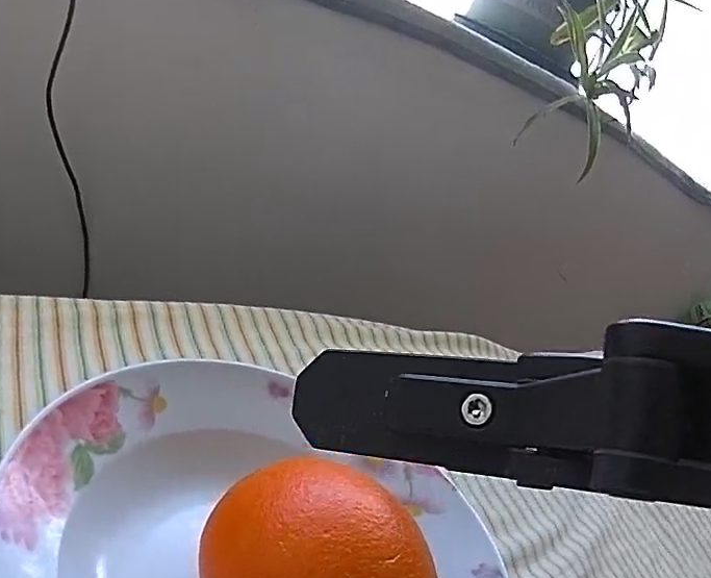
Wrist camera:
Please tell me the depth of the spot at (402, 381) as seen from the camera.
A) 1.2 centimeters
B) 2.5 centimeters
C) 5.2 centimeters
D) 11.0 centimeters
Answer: D
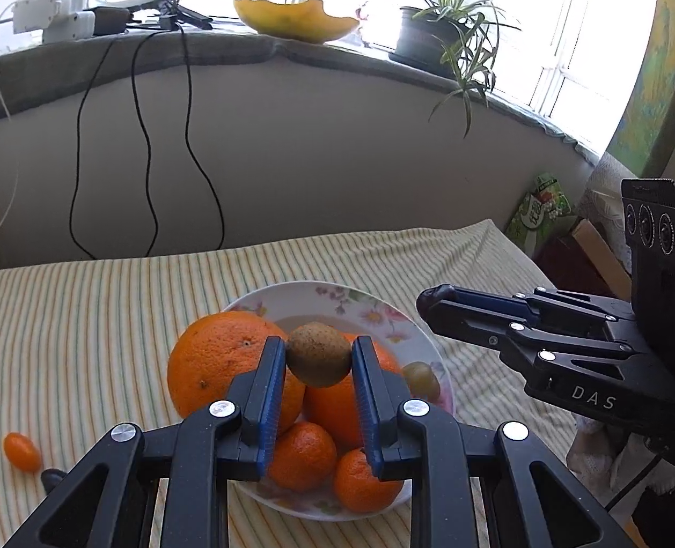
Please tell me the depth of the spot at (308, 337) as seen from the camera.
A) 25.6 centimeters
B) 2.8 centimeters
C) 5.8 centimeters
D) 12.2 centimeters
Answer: D
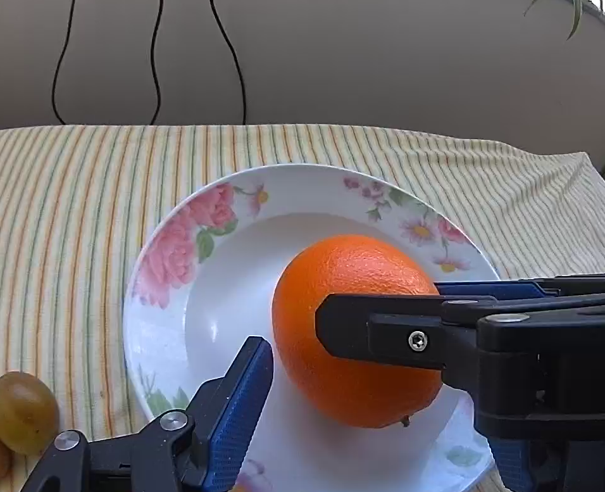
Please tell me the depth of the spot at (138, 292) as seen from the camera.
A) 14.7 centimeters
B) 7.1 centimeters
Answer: A
